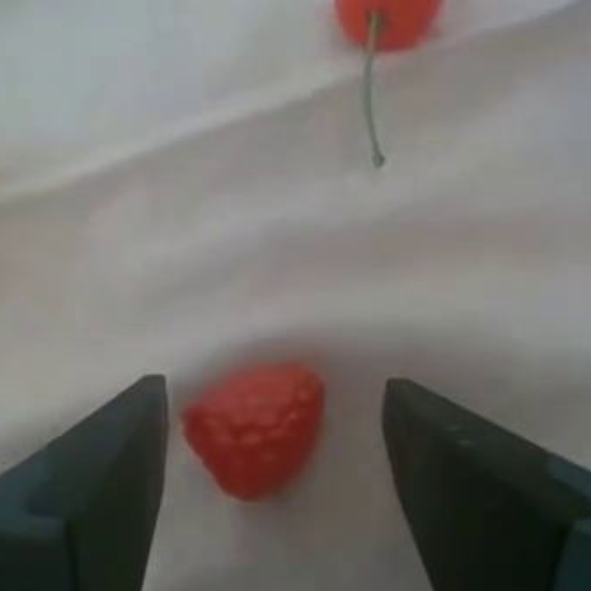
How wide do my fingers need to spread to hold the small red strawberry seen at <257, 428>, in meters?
For the small red strawberry seen at <257, 428>, the width is 0.028 m.

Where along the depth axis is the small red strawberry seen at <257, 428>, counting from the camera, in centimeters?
Seen from the camera, the small red strawberry seen at <257, 428> lies at a depth of 10.5 cm.

